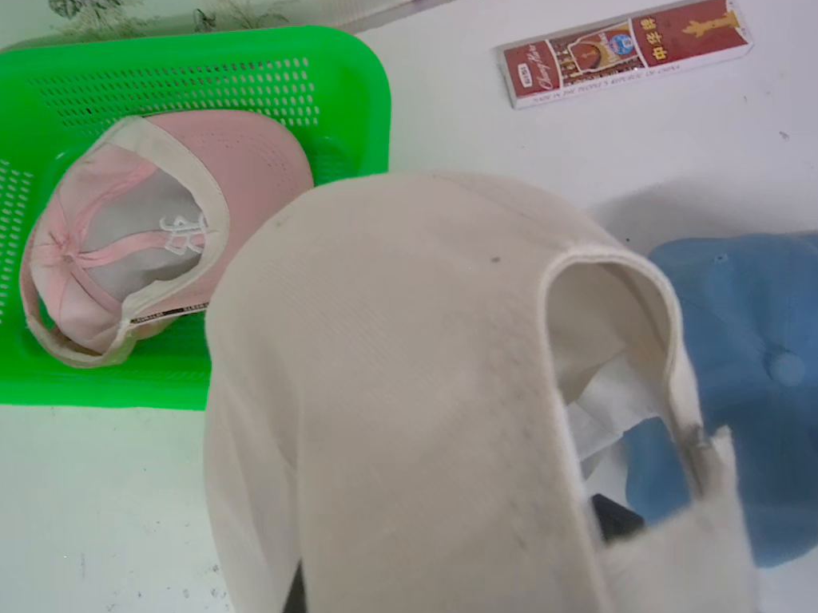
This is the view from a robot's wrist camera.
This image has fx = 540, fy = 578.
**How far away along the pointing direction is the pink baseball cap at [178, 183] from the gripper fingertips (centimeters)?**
About 39.0 cm.

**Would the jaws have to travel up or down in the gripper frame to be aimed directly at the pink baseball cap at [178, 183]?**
Down.

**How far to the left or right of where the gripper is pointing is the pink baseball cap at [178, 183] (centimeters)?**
Left by 14.7 cm.

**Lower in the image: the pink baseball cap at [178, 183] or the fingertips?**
The fingertips.

